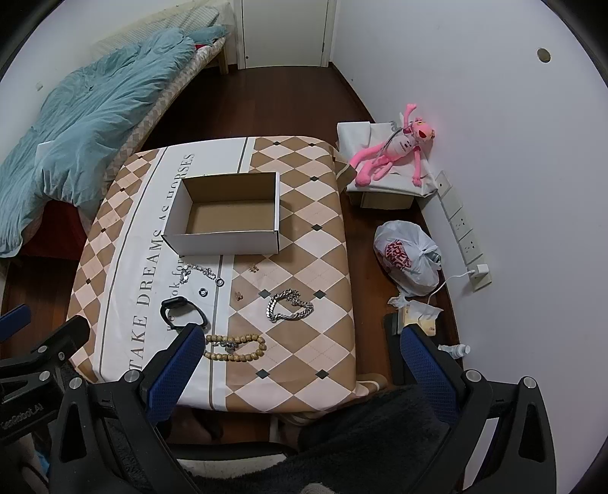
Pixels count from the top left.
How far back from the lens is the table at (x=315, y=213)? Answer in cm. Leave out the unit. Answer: 42.4
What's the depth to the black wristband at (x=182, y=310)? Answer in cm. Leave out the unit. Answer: 33.1
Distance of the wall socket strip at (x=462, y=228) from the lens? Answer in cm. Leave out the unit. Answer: 66.0
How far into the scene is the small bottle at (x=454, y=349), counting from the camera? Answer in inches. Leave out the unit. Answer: 24.5
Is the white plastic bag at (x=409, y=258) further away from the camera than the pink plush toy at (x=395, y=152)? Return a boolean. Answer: false
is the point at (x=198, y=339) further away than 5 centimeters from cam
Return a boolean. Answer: true
